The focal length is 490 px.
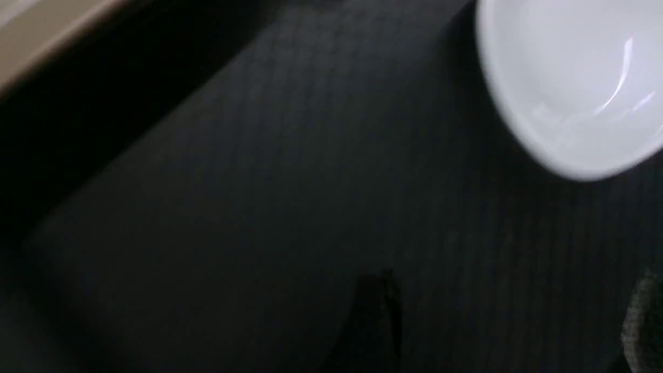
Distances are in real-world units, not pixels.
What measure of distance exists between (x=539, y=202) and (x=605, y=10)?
111mm

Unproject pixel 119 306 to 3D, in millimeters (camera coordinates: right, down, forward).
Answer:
(-97, 55, 225)

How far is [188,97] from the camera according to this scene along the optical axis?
236 millimetres

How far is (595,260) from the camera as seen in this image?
266mm

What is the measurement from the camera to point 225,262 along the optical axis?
234 millimetres

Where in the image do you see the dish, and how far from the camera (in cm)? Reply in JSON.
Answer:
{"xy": [582, 82], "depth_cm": 26.0}

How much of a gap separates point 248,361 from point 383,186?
108mm

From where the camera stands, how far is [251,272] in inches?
9.29

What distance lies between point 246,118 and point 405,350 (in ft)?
0.46

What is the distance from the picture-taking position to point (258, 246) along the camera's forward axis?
238mm

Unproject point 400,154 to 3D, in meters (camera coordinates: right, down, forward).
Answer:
(0.036, -0.017, 0.254)

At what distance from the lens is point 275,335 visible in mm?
234

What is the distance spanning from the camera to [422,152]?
255mm

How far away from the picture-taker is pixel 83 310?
22.2cm

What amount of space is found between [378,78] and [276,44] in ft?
0.18
